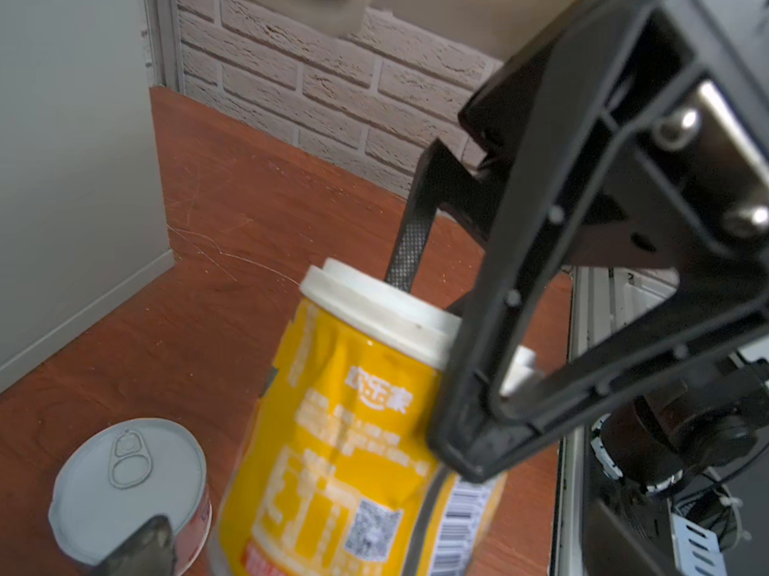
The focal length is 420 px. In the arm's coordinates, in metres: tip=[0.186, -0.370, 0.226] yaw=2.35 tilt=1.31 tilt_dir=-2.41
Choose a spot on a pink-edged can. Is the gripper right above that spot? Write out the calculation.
Pink-edged can: pixel (126, 484)
Where the gripper would land: (377, 535)
Error right in the picture ~ -0.111 m
Error up in the picture ~ 0.070 m
Picture right, in the arm's axes = (cos(yaw), sin(yaw)) = (cos(2.35), sin(2.35)) = (-0.703, 0.711)
Picture up, in the arm's axes = (-sin(yaw), cos(yaw)) = (-0.711, -0.703)
Move = error right * picture right + error up * picture up = -0.111 * (-0.703, 0.711) + 0.070 * (-0.711, -0.703) = (0.028, -0.128) m
Goal = tip + move = (0.186, -0.370) + (0.028, -0.128) = (0.214, -0.498) m
Distance to move = sqrt(0.028**2 + (-0.128)**2) = 0.131 m
Lined up (within 0.02 m)? 0.131 >= 0.02, so no
